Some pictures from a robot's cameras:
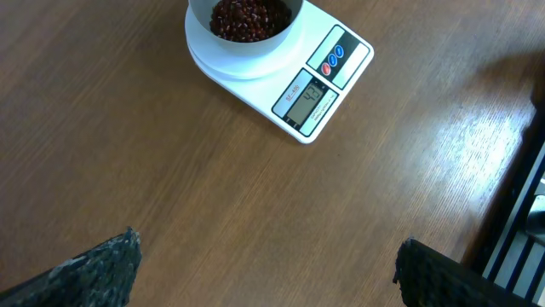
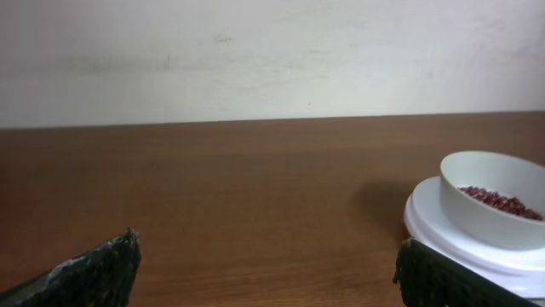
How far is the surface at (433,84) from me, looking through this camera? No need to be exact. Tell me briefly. Around 616 mm.
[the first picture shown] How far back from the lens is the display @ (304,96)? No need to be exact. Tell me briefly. The camera is 330 mm from the display @ (304,96).
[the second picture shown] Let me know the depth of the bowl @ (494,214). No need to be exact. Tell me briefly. Depth: 239 mm.
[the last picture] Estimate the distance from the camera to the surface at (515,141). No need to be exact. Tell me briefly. Its depth is about 531 mm.
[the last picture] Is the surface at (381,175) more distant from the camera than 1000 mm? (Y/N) N
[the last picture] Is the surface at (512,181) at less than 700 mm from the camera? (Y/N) Y
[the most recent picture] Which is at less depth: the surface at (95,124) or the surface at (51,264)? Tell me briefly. The surface at (51,264) is in front.
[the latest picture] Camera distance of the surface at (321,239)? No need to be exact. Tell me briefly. That's 321 mm.
